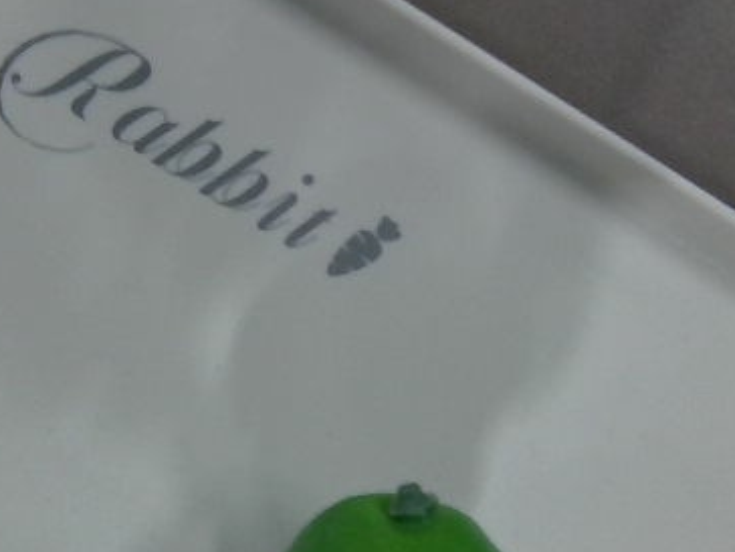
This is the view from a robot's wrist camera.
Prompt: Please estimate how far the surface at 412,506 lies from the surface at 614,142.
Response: About 83 mm

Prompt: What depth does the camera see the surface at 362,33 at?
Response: About 191 mm

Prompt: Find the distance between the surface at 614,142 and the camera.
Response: About 188 mm

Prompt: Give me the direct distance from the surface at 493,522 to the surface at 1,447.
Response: About 105 mm

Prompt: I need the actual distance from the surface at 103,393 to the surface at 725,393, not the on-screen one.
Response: About 132 mm

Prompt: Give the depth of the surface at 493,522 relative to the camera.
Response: About 205 mm

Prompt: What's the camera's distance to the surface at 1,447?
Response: About 194 mm

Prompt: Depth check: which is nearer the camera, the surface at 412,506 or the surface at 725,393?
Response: The surface at 412,506

